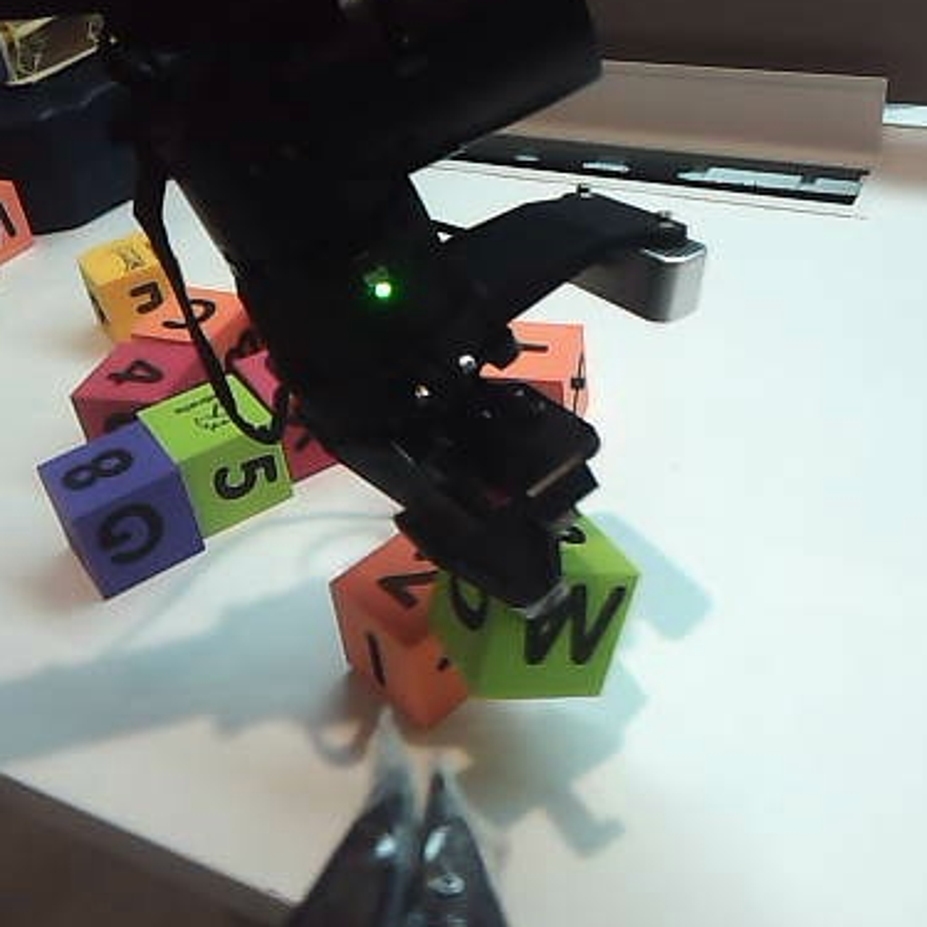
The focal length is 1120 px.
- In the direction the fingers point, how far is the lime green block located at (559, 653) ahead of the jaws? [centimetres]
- 21.2 cm more.
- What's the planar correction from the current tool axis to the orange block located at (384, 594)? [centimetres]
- The gripper should go 4.9 cm left and 22.3 cm down.
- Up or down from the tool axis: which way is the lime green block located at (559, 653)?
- It's down.
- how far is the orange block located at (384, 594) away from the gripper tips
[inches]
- That's about 13.6 in.
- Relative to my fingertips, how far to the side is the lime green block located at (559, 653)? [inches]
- My estimate is 0.7 in right.
